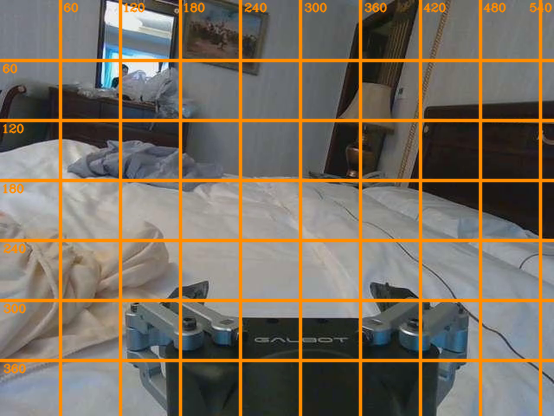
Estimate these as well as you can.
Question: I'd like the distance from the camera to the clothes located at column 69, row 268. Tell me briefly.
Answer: Its depth is about 0.45 meters.

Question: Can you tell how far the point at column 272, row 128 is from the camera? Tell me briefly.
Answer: Maybe 3.77 meters.

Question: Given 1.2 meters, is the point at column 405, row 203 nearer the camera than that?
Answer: nope

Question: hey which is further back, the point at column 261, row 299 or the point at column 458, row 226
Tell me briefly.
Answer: The point at column 458, row 226 is the farther one.

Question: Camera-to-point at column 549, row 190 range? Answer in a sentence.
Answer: The camera is 1.37 meters from the point at column 549, row 190.

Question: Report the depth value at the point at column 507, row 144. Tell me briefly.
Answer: The point at column 507, row 144 sits about 1.58 meters away.

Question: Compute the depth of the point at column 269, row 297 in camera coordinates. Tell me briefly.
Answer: About 0.57 meters.

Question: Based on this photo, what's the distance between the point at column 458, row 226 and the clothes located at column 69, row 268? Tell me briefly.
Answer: About 1.32 meters.

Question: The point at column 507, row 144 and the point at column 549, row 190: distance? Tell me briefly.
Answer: About 0.31 meters.

